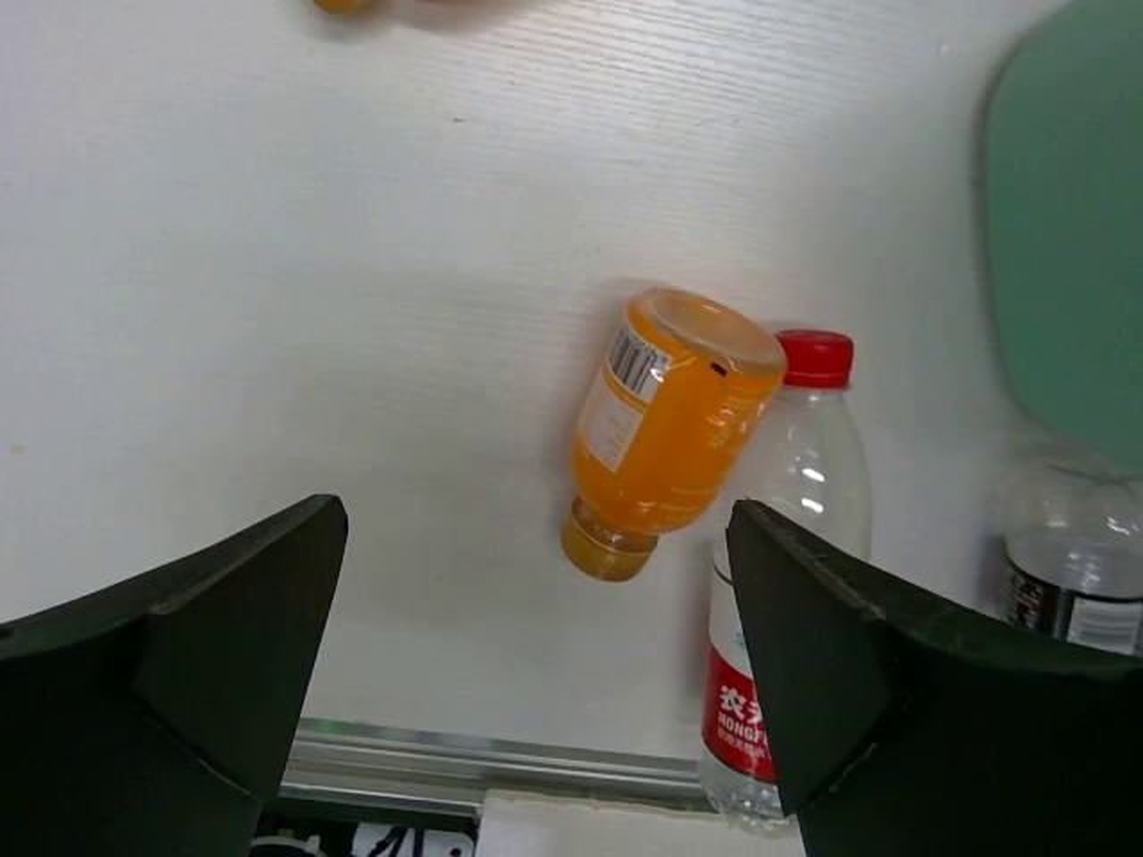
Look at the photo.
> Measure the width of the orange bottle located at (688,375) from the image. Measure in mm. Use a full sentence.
Side to side, the width of the orange bottle located at (688,375) is about 57 millimeters.
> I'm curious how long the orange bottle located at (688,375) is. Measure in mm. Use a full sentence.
The longest measurement of the orange bottle located at (688,375) is around 118 millimeters.
